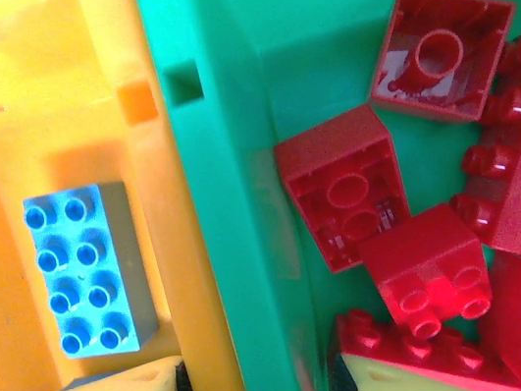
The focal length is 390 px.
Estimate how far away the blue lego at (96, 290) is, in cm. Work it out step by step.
Physical size: about 6.2 cm
Edge pixels: (71, 190), (112, 354)
Apparent size = sqrt((112 - 71)^2 + (354 - 190)^2) = 169 px
Distance from the camera = focal length * physical size / apparent size = 390 * 6.2 / 169 = 14.3 cm
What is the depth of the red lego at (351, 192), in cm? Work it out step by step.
Physical size: about 3.9 cm
Edge pixels: (320, 125), (372, 235)
Apparent size = sqrt((372 - 320)^2 + (235 - 125)^2) = 122 px
Distance from the camera = focal length * physical size / apparent size = 390 * 3.9 / 122 = 12.5 cm
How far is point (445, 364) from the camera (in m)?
0.115
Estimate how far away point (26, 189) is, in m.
0.161
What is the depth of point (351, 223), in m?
0.125
